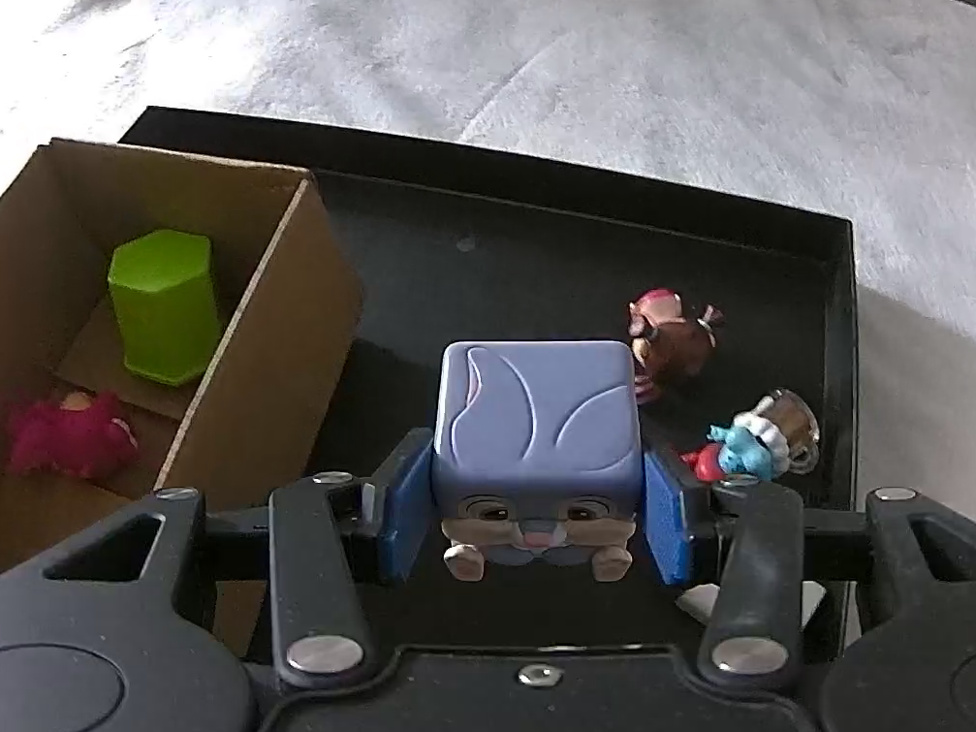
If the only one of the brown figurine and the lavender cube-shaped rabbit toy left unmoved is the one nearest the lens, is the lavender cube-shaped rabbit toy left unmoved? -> yes
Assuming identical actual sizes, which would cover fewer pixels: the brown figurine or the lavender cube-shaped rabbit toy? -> the brown figurine
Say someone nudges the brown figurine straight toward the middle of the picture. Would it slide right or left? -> left
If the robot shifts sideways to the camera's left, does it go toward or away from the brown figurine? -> away from
